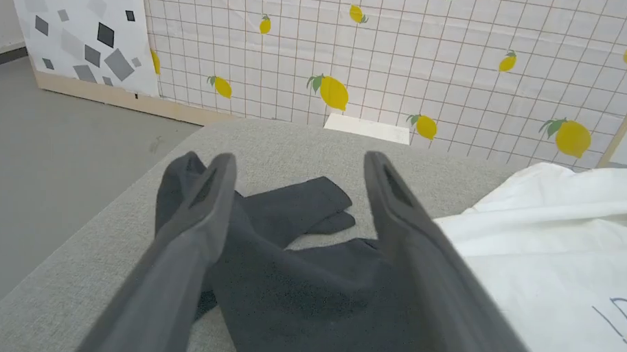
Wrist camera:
point (42,75) or point (220,324) in front = point (220,324)
point (413,259) or point (328,331) in front = point (413,259)
point (346,267) or point (206,68) in front = point (346,267)
point (590,333) camera range (mm) = 227
est. distance point (346,267) to point (42,75) (mm) = 1459
